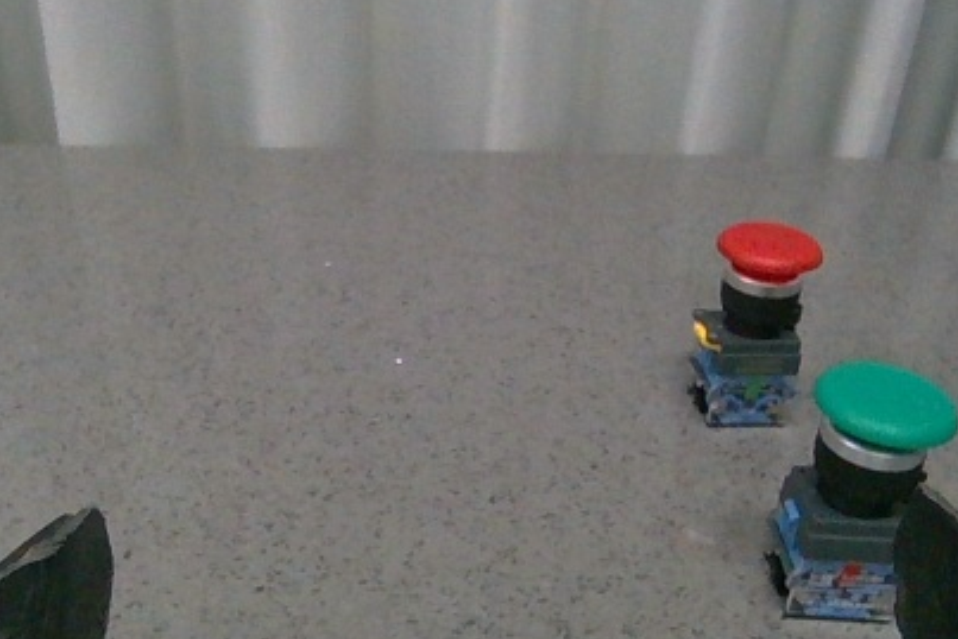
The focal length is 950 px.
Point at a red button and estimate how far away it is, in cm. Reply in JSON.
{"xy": [771, 252], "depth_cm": 35.2}
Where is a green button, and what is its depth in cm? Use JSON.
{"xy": [887, 407], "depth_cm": 26.6}
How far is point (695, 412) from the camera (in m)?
0.395
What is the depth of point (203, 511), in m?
0.338
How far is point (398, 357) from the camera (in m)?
0.432
